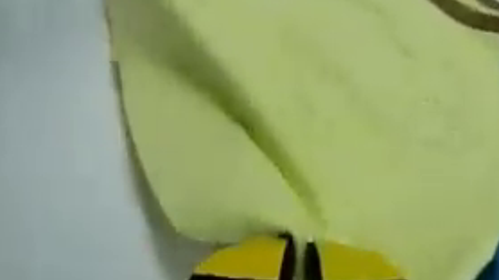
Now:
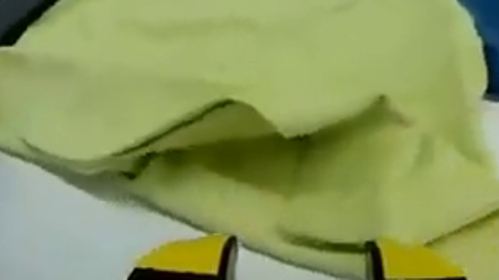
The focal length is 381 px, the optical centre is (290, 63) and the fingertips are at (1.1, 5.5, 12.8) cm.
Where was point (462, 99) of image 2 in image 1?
out of view
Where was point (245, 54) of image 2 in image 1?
[331, 111]
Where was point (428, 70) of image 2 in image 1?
[438, 246]
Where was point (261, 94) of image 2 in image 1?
[317, 155]
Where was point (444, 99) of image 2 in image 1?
[433, 274]
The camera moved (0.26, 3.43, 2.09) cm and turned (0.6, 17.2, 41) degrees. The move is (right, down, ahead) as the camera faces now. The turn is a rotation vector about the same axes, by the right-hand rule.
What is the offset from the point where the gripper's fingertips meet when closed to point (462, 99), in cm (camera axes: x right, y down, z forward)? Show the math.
Same point in image 1: out of view, so can't triangulate
Depth by eye ~ 14.6 cm
Right of the camera ~ 7.1 cm
Down from the camera ~ 1.5 cm
Offset = (right, down, depth) - fingertips = (7.1, 1.5, 14.6) - (1.1, 5.5, 12.8) = (6.0, -4.0, 1.8) cm
Between the fingers? no
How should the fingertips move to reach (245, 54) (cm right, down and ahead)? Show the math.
Same point in image 1: (331, 111)
Lens distortion: small
Corrected for the turn = (331, 111) rotated by (-0.6, -17.2, -41) degrees = (248, 115)
Parallax in y = 115 - 54 = 61 px
Pixels from centre = 115 - 63 = 52 px
Depth = (focal length * move down - pixels from centre * move ahead) / parallax = (381 * 3.43 - 52 * 2.09) / 61 = (1306.83 - 108.68) / 61 = 1198.15 / 61 = 19.6 cm
Right of the camera = (x - centre x) * depth / focal length = (245 - 290) * 19.6 / 381 = -2.3 cm
Down from the camera = (y - centre y) * depth / focal length = (54 - 63) * 19.6 / 381 = -0.5 cm
Offset = (right, down, depth) - fingertips = (-2.3, -0.5, 19.6) - (1.1, 5.5, 12.8) = (-3.4, -6.0, 6.8) cm
Between the fingers? no
